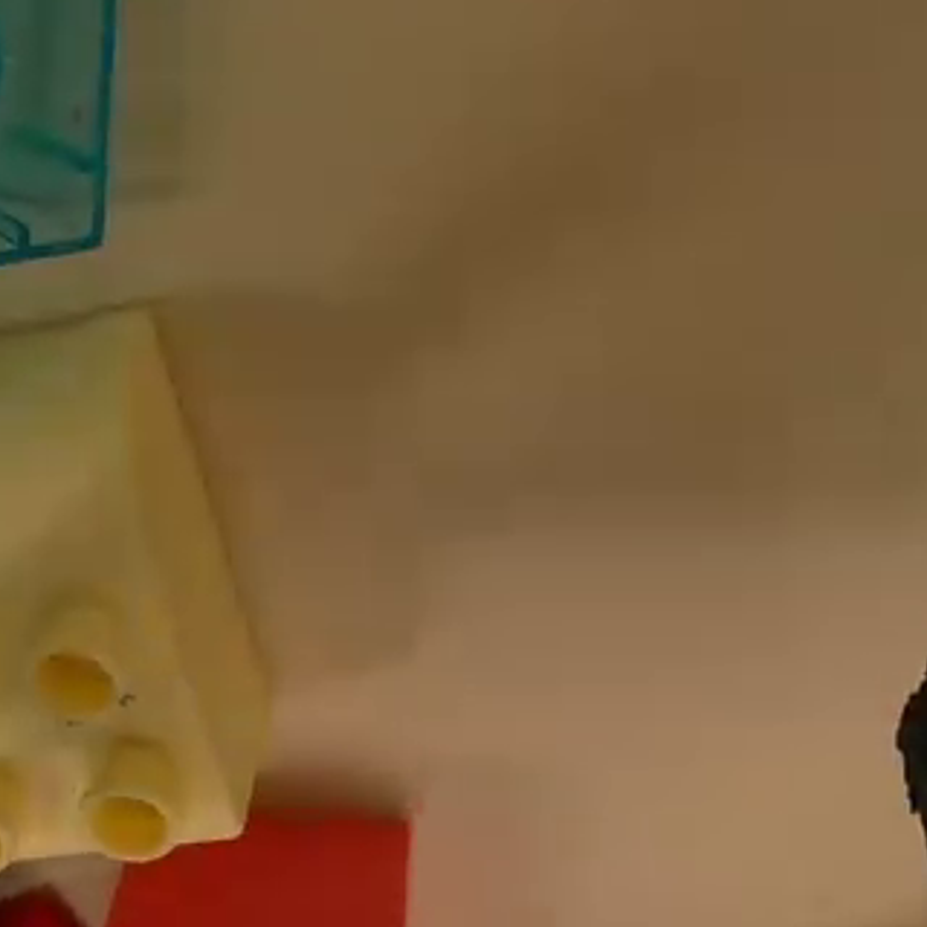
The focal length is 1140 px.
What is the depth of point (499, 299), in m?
0.108
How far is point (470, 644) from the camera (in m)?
0.123
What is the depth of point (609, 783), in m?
0.129
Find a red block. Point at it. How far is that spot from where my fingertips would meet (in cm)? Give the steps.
Where the fingertips would meet: at (401, 725), depth: about 9.5 cm
Red block: at (262, 908), depth: about 12.4 cm
Forward = object depth - fingertip depth = 12.4 - 9.5 = 2.9 cm
Right of the fingertips: about -1.5 cm
Down from the fingertips: about 3.1 cm
Straight-line distance = sqrt(forward^2 + right^2 + down^2) = sqrt(2.9^2 + (-1.5)^2 + 3.1^2) = 4.5 cm
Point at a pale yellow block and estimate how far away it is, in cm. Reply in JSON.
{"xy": [27, 537], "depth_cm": 10.5}
